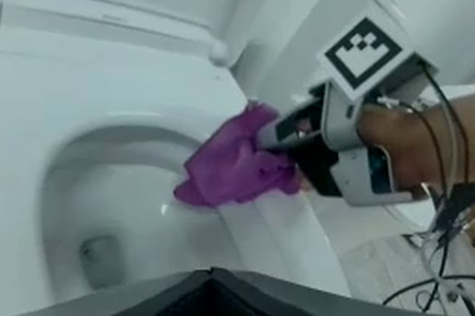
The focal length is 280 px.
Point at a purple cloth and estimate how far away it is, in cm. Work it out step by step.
Pixel: (226, 169)
Endpoints: (224, 122), (239, 202)
Size in pixels = sqrt((239 - 224)^2 + (202 - 122)^2) = 81 px
Real size ≈ 9.6 cm
Depth = focal length * real size / size in pixels = 280 * 9.6 / 81 = 33.2 cm
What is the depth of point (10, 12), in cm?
26.9
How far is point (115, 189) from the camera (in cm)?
43.7
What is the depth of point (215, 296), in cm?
9.7
